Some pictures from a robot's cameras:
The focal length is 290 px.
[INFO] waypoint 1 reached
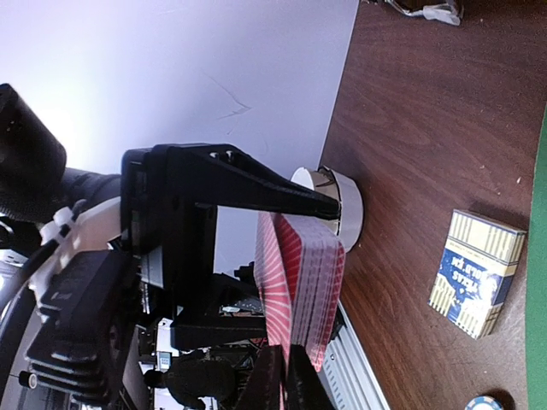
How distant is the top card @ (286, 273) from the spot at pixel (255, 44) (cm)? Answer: 47.1
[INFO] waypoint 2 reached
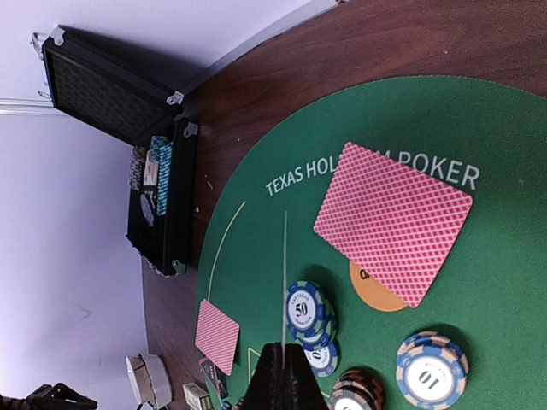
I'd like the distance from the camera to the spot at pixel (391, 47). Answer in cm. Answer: 15.1
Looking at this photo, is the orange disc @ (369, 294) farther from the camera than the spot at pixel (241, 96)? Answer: no
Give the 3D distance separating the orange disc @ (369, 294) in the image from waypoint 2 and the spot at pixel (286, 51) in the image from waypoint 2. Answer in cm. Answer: 20.4
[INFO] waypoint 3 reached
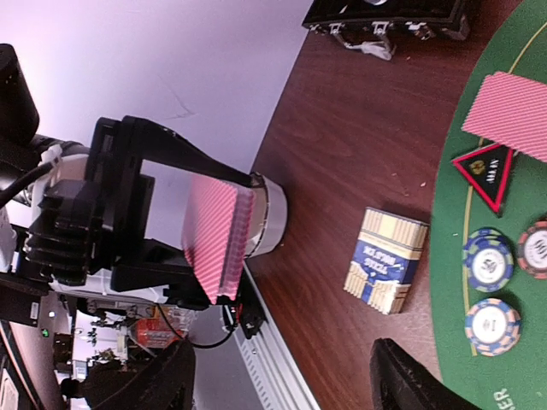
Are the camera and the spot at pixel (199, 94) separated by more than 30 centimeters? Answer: yes
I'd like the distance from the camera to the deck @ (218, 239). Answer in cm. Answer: 15.3
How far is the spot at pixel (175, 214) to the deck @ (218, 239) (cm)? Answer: 52.8
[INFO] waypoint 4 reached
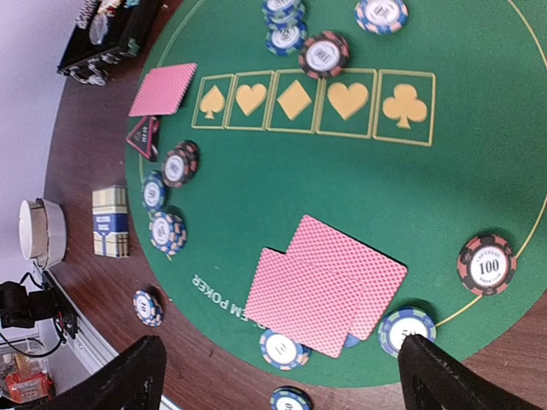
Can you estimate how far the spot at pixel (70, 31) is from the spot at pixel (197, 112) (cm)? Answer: 59.3
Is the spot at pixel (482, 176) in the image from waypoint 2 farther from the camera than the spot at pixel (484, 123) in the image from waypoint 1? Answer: no
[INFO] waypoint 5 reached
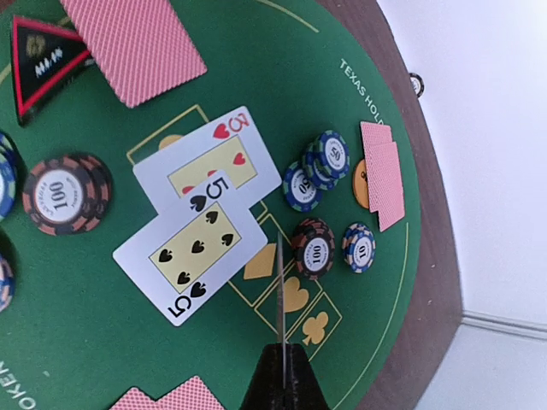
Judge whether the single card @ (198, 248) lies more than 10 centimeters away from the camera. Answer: yes
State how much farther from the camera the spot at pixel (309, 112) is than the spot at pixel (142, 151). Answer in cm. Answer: 7.6
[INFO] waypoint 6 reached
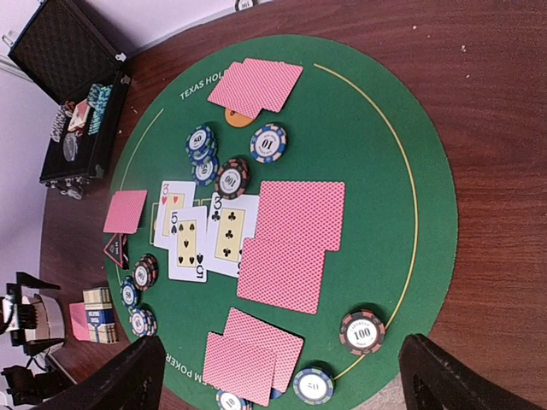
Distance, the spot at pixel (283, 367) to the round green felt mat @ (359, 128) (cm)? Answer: 24.4
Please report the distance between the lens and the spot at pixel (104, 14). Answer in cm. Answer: 39.2
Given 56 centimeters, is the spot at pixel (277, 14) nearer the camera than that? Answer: yes
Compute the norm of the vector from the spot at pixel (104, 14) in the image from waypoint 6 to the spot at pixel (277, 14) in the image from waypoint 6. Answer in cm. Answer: 33.8
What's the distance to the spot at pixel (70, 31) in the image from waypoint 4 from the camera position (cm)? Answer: 50.5
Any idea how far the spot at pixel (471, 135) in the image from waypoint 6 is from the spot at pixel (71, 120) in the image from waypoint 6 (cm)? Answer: 71.7
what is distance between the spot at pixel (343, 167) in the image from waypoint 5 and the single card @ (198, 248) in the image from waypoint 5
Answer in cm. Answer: 13.0
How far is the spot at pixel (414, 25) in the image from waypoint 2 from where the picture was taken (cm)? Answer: 13.7
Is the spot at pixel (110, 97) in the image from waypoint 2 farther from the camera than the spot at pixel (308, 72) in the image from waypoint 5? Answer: yes
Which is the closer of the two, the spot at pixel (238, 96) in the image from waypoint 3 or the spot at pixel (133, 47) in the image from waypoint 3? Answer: spot at pixel (133, 47) in the image from waypoint 3
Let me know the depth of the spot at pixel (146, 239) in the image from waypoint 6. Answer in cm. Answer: 36.9
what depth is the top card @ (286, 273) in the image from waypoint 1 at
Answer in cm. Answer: 11.1
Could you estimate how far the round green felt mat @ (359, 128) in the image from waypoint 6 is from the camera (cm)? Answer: 26.4
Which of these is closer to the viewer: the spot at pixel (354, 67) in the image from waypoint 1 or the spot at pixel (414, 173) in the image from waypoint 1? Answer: spot at pixel (414, 173) in the image from waypoint 1
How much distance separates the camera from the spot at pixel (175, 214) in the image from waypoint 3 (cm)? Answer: 64.0
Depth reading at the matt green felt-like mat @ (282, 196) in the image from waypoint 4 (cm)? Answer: 23.3
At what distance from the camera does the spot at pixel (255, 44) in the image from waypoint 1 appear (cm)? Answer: 46.4
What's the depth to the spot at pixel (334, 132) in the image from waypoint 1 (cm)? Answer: 48.7
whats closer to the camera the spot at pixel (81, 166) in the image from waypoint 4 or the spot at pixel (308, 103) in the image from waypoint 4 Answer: spot at pixel (308, 103) in the image from waypoint 4
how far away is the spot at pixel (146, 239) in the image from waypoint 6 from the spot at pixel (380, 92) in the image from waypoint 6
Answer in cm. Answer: 34.1
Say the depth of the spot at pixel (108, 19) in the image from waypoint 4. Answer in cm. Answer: 37.3
